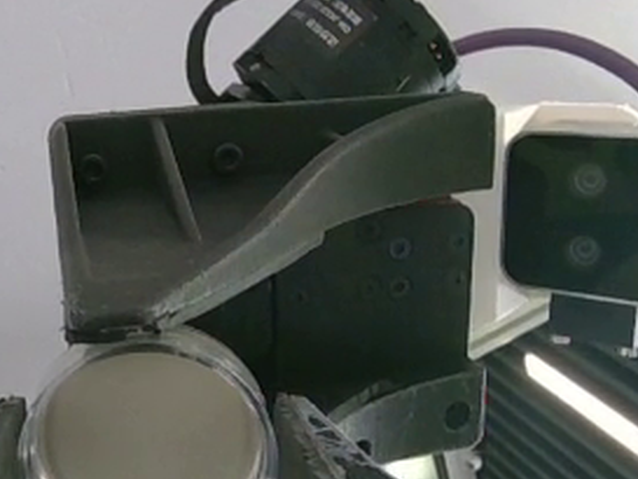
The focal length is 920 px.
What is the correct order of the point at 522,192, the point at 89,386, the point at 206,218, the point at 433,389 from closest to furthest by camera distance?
the point at 89,386 → the point at 206,218 → the point at 433,389 → the point at 522,192

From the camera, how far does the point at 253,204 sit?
186mm

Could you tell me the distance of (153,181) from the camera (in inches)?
7.77

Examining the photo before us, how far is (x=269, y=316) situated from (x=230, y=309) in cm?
1.0

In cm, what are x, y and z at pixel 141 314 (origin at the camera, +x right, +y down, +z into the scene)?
(-2.6, 1.1, 13.4)

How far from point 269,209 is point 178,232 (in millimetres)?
18

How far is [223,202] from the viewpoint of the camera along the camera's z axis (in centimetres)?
18.7

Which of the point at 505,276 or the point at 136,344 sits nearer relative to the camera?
the point at 136,344

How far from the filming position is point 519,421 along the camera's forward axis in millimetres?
4048

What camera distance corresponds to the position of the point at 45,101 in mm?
605

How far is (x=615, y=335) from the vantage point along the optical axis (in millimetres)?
255

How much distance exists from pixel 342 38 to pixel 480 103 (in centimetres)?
8.8

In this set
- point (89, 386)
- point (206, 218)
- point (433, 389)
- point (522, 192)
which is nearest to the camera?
point (89, 386)

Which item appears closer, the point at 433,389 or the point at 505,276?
the point at 433,389

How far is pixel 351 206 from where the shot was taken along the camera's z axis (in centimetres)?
19.5

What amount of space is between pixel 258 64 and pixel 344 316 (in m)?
0.104

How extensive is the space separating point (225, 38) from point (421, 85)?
1.139 feet

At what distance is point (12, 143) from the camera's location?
1.985ft

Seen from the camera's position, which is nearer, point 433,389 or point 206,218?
point 206,218

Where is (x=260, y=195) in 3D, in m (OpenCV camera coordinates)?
(-0.013, -0.009, 0.194)

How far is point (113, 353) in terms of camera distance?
0.435 ft

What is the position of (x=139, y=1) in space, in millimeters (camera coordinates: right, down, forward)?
(-121, -159, 612)

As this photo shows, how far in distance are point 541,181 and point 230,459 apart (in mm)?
148
